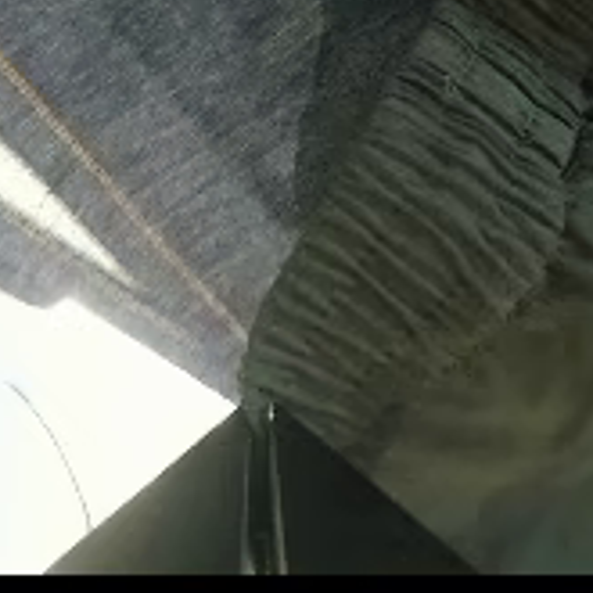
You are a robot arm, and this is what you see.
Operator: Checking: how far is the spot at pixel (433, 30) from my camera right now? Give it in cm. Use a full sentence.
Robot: From where the picture was taken, the spot at pixel (433, 30) is about 26.5 cm away.
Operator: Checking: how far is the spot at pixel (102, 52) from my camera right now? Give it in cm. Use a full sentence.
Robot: From where the picture was taken, the spot at pixel (102, 52) is about 23.3 cm away.
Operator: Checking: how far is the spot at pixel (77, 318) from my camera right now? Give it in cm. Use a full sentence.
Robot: From where the picture was taken, the spot at pixel (77, 318) is about 28.3 cm away.
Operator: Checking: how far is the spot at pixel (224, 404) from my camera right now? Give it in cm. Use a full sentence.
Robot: From where the picture was taken, the spot at pixel (224, 404) is about 32.2 cm away.
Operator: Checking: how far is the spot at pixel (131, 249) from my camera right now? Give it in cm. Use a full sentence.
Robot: From where the picture was taken, the spot at pixel (131, 249) is about 27.5 cm away.
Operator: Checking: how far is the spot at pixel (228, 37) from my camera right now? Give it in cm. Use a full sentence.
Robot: From where the picture was taken, the spot at pixel (228, 37) is about 24.3 cm away.
